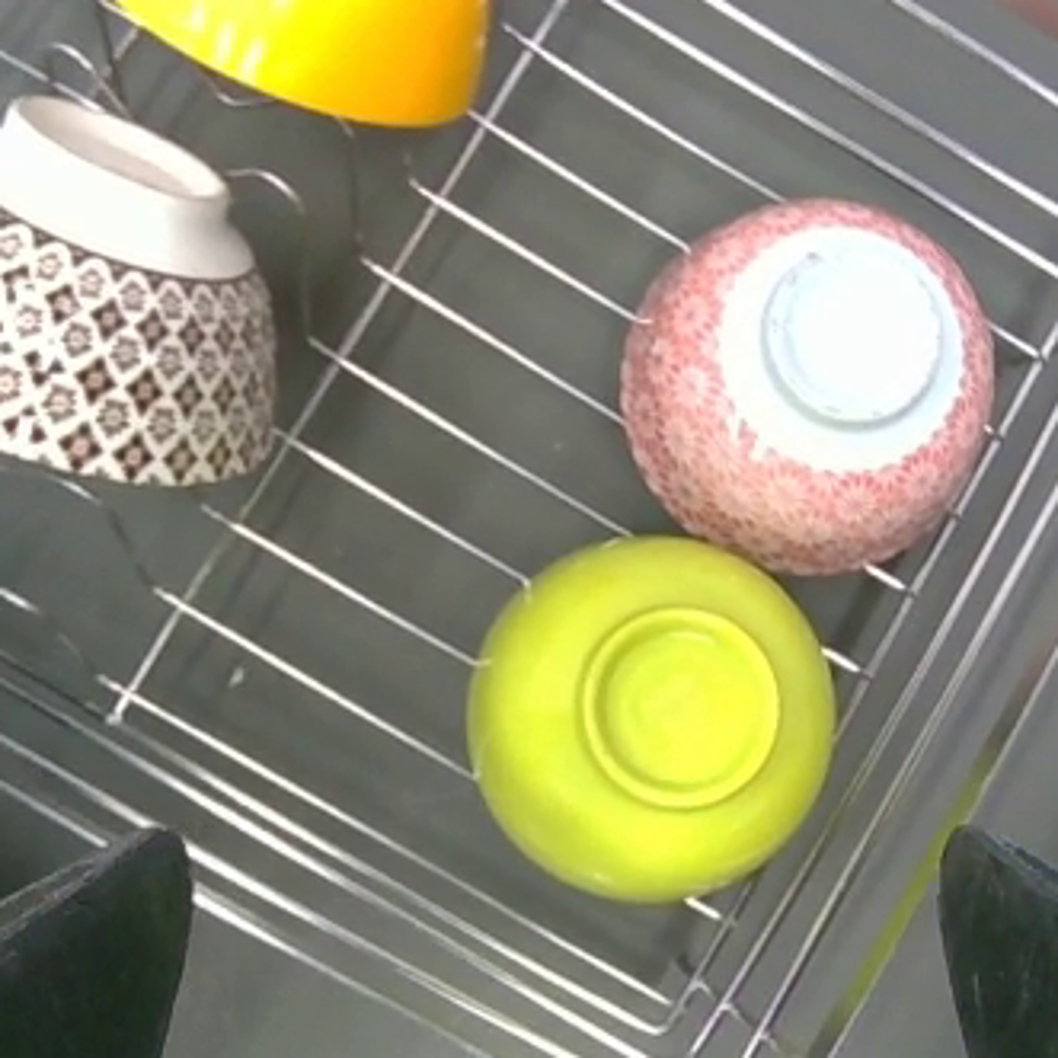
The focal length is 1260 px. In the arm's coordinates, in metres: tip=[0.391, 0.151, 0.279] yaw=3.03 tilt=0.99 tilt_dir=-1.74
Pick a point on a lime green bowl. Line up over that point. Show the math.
Lime green bowl: at (647, 701)
Going straight down, the gripper lands at: (498, 844)
Offset right in the picture ≈ 0.036 m
Offset up in the picture ≈ 0.038 m
Picture right, in the arm's axes = (cos(yaw), sin(yaw)) = (cos(3.03), sin(3.03)) = (-0.994, 0.111)
Picture up, in the arm's axes = (-sin(yaw), cos(yaw)) = (-0.111, -0.994)
Move = offset right × picture right + offset up × picture up = 0.036 × (-0.994, 0.111) + 0.038 × (-0.111, -0.994) = (-0.040, -0.034) m
Goal = tip + move = (0.391, 0.151) + (-0.040, -0.034) = (0.351, 0.117) m
Length of the move = √((-0.040)² + (-0.034)²) = 0.052 m
Already lined up (within 0.02 m)? 0.052 ≥ 0.02, so no
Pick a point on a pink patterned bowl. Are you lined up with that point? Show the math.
Pink patterned bowl: at (810, 356)
Going straight down, the gripper lands at: (498, 844)
Offset right in the picture ≈ 0.080 m
Offset up in the picture ≈ 0.133 m
Picture right, in the arm's axes = (cos(yaw), sin(yaw)) = (cos(3.03), sin(3.03)) = (-0.994, 0.111)
Picture up, in the arm's axes = (-sin(yaw), cos(yaw)) = (-0.111, -0.994)
Move = offset right × picture right + offset up × picture up = 0.080 × (-0.994, 0.111) + 0.133 × (-0.111, -0.994) = (-0.094, -0.123) m
Goal = tip + move = (0.391, 0.151) + (-0.094, -0.123) = (0.297, 0.028) m
Length of the move = √((-0.094)² + (-0.123)²) = 0.155 m
Lined up (within 0.02 m)? 0.155 ≥ 0.02, so no
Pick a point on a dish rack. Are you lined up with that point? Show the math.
Dish rack: at (228, 663)
Going straight down, the gripper lands at: (498, 844)
Offset right in the picture ≈ -0.088 m
Offset up in the picture ≈ 0.057 m
Picture right, in the arm's axes = (cos(yaw), sin(yaw)) = (cos(3.03), sin(3.03)) = (-0.994, 0.111)
Picture up, in the arm's axes = (-sin(yaw), cos(yaw)) = (-0.111, -0.994)
Move = offset right × picture right + offset up × picture up = -0.088 × (-0.994, 0.111) + 0.057 × (-0.111, -0.994) = (0.081, -0.066) m
Goal = tip + move = (0.391, 0.151) + (0.081, -0.066) = (0.472, 0.085) m
Length of the move = √(0.081² + (-0.066)²) = 0.104 m
Lined up (within 0.02 m)? 0.104 ≥ 0.02, so no
